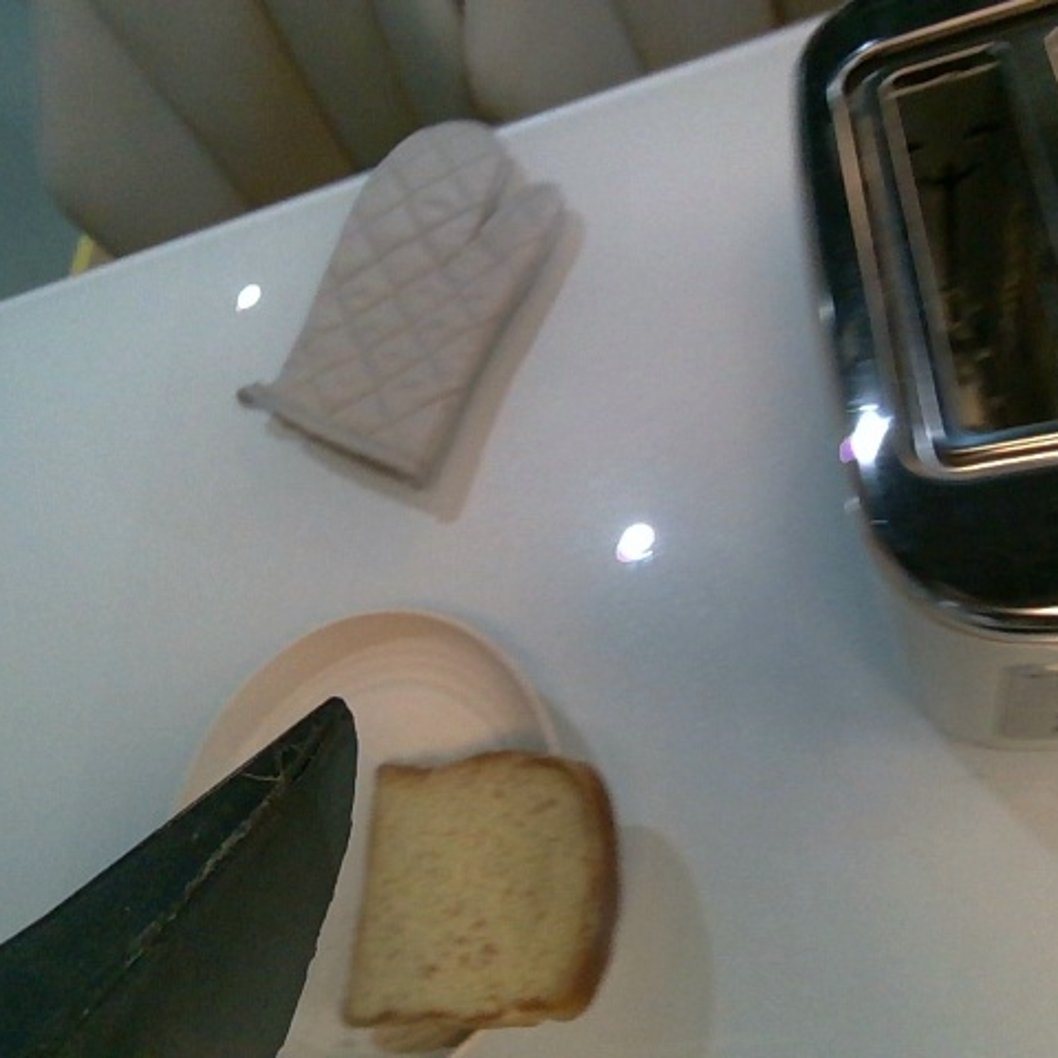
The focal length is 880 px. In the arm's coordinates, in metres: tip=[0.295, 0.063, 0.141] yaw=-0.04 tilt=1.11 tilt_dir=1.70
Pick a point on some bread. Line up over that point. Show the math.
Bread: pixel (479, 882)
Going straight down, the gripper lands at: (911, 984)
Error right in the image ≈ -0.165 m
Error up in the image ≈ 0.037 m
Image right, in the arm's axes = (cos(yaw), sin(yaw)) = (cos(-0.04), sin(-0.04)) = (0.999, -0.040)
Image up, in the arm's axes = (-sin(yaw), cos(yaw)) = (0.040, 0.999)
Move = error right × image right + error up × image up = -0.165 × (0.999, -0.040) + 0.037 × (0.040, 0.999) = (-0.163, 0.044) m
Goal = tip + move = (0.295, 0.063) + (-0.163, 0.044) = (0.132, 0.107) m
Length of the move = √((-0.163)² + 0.044²) = 0.169 m
Already lined up (within 0.02 m)? 0.169 ≥ 0.02, so no
